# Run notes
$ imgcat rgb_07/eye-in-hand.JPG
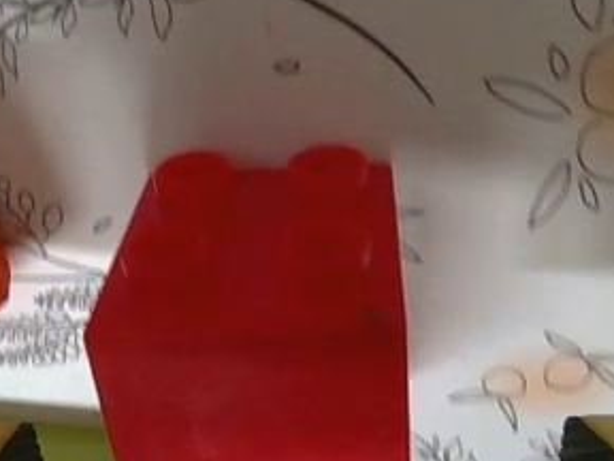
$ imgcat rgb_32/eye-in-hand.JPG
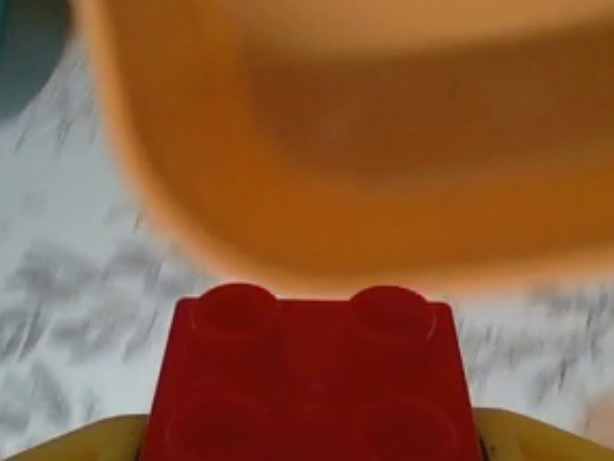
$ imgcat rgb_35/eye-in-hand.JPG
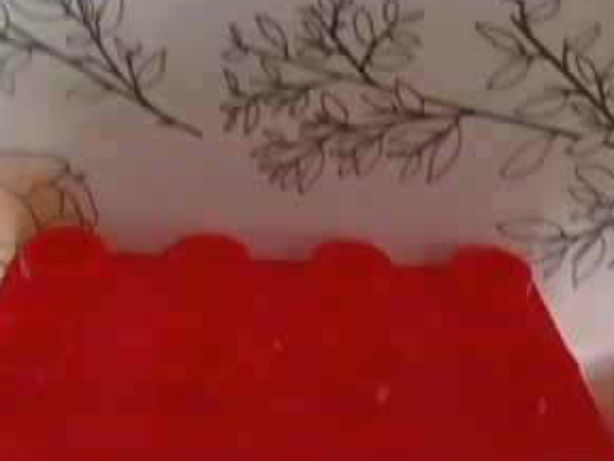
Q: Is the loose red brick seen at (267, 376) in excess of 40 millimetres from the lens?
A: Yes.
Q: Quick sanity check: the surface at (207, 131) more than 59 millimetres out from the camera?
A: Yes.
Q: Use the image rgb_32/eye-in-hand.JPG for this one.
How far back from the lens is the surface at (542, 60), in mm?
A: 219
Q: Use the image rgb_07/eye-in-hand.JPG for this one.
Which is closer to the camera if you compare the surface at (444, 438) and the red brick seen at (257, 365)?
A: red brick seen at (257, 365)
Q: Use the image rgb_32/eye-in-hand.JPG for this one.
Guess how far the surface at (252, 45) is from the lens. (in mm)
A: 229
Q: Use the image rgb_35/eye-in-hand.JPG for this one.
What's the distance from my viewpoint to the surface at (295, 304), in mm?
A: 94
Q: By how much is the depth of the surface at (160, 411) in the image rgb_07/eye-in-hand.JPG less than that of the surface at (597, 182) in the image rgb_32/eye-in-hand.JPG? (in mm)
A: 125
